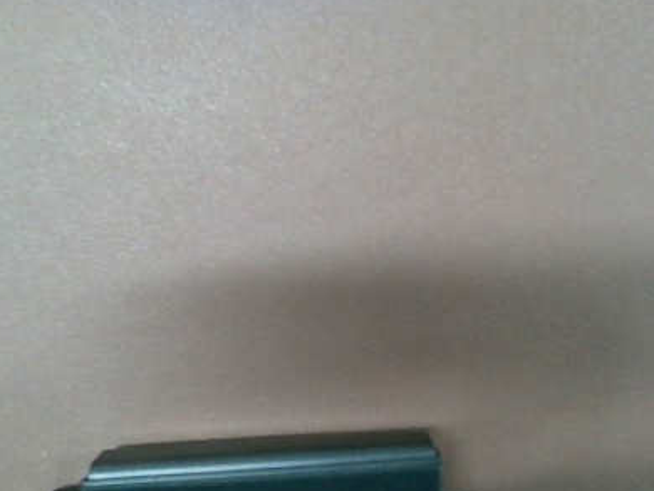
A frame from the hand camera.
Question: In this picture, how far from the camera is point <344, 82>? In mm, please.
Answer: About 138 mm

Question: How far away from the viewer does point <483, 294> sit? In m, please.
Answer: About 0.140 m

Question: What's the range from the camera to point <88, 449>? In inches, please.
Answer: About 5.6 in

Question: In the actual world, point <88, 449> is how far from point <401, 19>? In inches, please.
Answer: About 4.6 in

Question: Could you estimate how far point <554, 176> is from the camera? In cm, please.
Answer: About 13.9 cm

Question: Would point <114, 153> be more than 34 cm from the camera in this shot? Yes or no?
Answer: No

